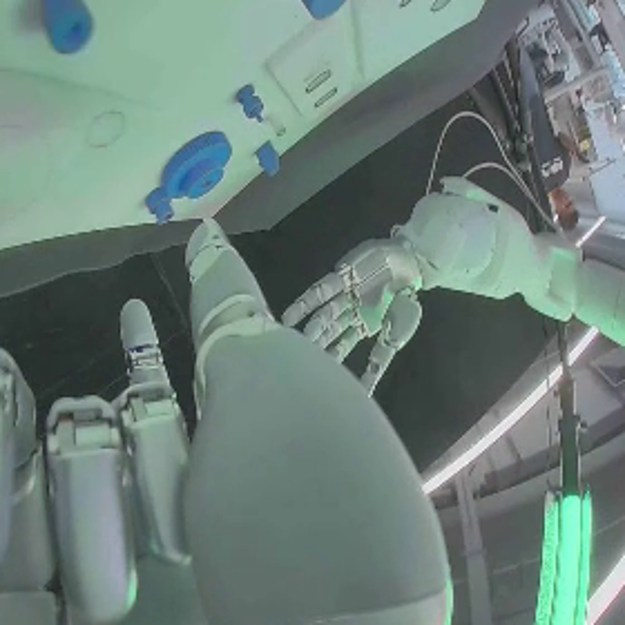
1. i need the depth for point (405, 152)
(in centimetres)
69.5 centimetres
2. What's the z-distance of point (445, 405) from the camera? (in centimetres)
121.0 centimetres
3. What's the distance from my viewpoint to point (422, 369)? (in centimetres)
116.0 centimetres
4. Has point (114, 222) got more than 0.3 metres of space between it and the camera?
no
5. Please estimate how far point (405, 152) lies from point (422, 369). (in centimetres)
68.8 centimetres
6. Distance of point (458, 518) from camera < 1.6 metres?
no
